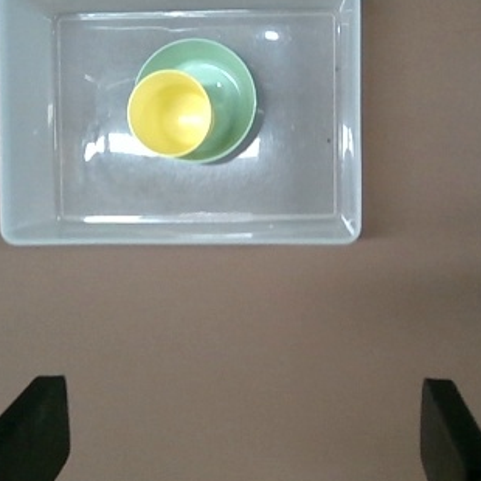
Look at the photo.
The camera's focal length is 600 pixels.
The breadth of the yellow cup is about 7.9 cm.
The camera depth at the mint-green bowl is 62.0 cm.
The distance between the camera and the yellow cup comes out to 56.4 cm.
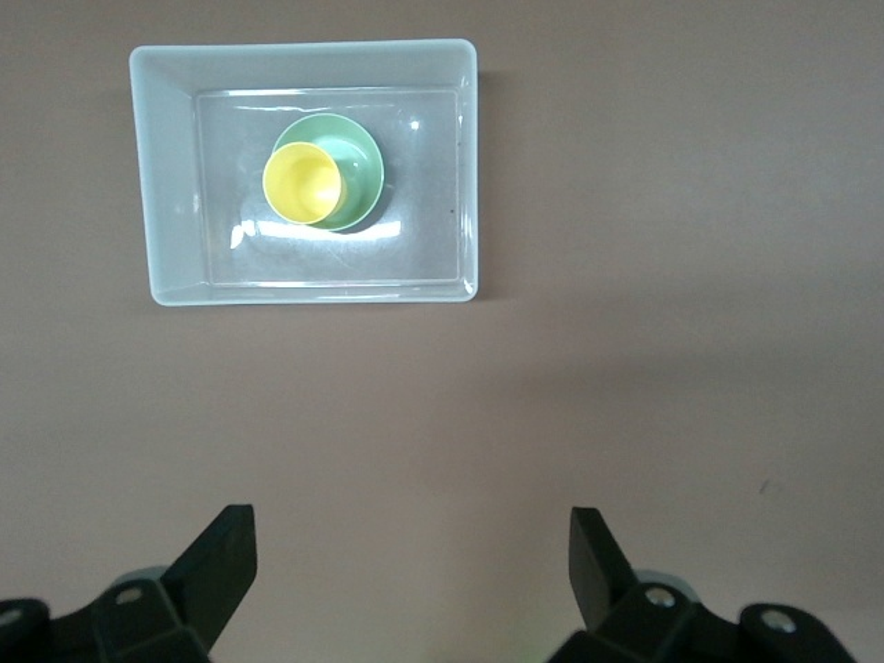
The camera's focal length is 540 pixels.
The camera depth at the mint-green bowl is 58.8 cm.
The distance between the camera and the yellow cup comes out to 53.9 cm.
